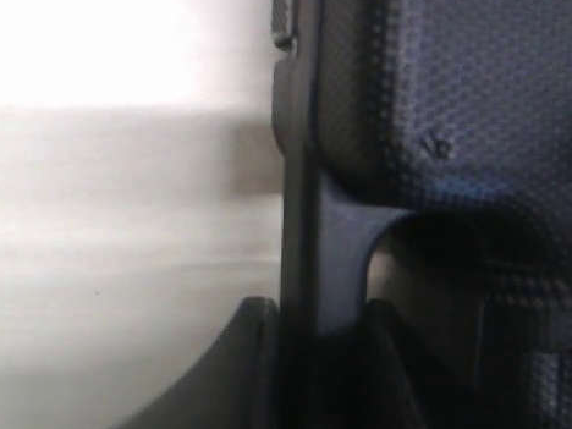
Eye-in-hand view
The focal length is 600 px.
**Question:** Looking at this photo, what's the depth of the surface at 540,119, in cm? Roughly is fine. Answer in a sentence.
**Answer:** Along the camera's viewing axis, the surface at 540,119 is 10 centimeters out.

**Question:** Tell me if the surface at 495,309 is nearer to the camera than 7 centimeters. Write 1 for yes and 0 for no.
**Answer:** 0

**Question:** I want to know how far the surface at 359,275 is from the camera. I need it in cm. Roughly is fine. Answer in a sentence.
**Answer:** The z-distance from the camera to the surface at 359,275 is 11 centimeters.

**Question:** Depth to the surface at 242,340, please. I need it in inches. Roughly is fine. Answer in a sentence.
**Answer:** Seen from the camera, the surface at 242,340 lies at a depth of 4 inches.

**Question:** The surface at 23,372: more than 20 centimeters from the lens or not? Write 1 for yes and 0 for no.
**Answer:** 0

